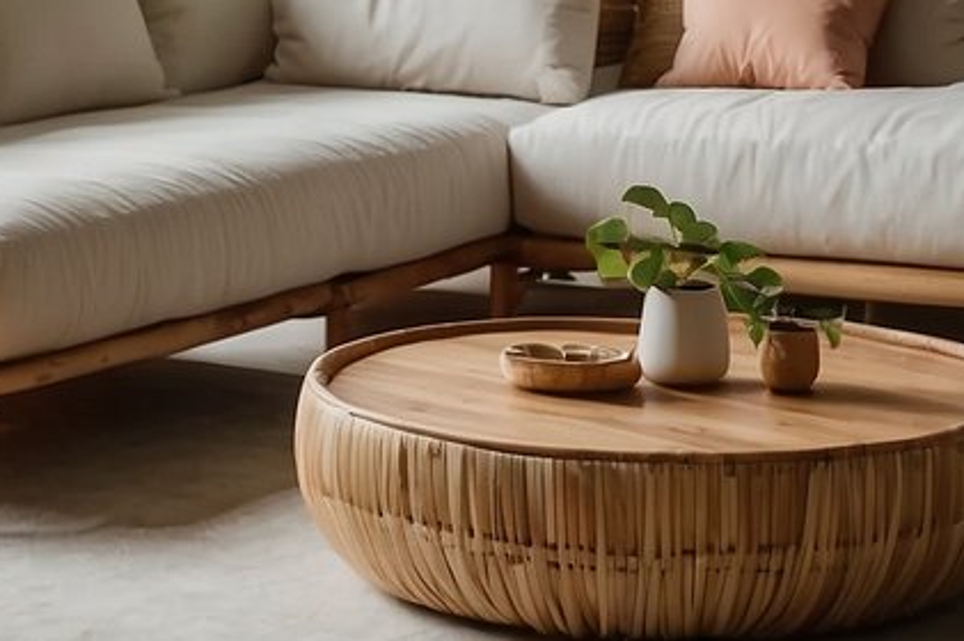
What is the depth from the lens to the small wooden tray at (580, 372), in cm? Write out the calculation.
Opposite edges: (502, 368), (641, 371)
True size across the view ≈ 17.6 cm
Apparent size = √((641 − 502)² + (371 − 368)²) = 139 px
Focal length ≈ 2990 px
Depth = focal length × true size ÷ apparent size = 2990 × 17.6 ÷ 139 = 378.6 cm
